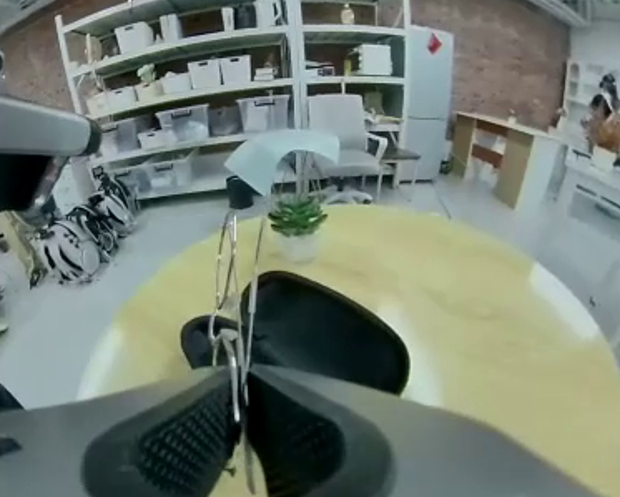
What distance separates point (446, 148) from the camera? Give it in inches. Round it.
115 in
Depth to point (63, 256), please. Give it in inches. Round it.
41 in
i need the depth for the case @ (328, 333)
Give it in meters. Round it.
0.22 m
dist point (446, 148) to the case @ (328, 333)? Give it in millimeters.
3435 mm
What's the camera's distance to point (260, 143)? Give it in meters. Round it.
1.36 m
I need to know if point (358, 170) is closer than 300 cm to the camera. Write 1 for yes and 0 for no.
1
